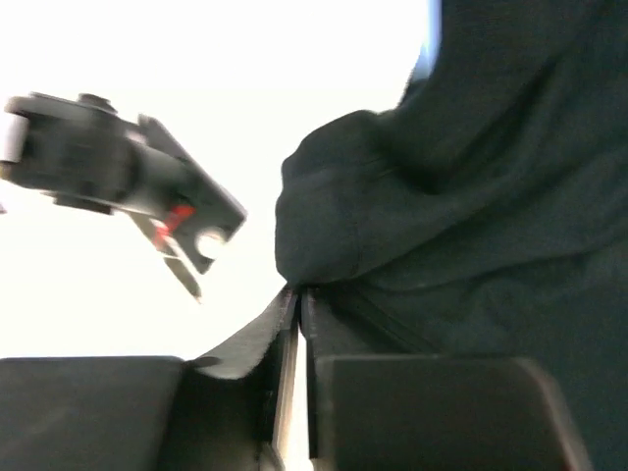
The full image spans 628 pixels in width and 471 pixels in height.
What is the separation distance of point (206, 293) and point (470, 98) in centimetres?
29.4

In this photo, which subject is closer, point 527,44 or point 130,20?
point 527,44

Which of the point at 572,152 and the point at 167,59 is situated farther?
the point at 167,59

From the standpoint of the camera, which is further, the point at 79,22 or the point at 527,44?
the point at 79,22

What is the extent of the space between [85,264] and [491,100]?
491 millimetres

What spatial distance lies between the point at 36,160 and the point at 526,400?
1.064 feet

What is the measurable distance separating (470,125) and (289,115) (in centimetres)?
21.7

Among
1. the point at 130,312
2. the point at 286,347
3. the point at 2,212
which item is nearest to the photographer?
the point at 286,347

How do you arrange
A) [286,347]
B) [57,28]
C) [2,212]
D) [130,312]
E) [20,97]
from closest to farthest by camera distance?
[286,347] < [20,97] < [130,312] < [57,28] < [2,212]

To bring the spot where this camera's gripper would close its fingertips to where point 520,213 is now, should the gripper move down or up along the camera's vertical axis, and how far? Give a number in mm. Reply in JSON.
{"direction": "up", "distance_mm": 31}

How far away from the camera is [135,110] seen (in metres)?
0.48

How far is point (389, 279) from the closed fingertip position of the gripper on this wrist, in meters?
0.05

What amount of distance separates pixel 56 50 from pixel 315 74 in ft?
1.35

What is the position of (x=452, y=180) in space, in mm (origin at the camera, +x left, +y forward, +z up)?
(-63, 179, 27)

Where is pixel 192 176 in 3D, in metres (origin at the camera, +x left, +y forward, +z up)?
(0.124, 0.390, 0.063)

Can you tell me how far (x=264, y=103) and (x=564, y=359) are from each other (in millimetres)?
318

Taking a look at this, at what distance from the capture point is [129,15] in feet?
1.70

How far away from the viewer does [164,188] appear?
354 millimetres

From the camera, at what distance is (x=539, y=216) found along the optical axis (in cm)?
18.8

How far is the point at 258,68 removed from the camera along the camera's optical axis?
387 millimetres

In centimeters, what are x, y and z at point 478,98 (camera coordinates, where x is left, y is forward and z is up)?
(-7.2, 17.1, 6.2)

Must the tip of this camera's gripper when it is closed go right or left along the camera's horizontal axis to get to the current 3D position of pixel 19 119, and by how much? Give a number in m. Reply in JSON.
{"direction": "left", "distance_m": 0.199}

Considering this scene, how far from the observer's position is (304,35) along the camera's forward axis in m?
0.36

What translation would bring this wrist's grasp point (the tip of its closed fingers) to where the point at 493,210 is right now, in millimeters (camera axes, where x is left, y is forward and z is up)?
(-91, 37, 33)

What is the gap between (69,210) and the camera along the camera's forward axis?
1.711 feet

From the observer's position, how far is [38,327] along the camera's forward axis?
0.52 metres

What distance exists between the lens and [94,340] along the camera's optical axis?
1.490 feet
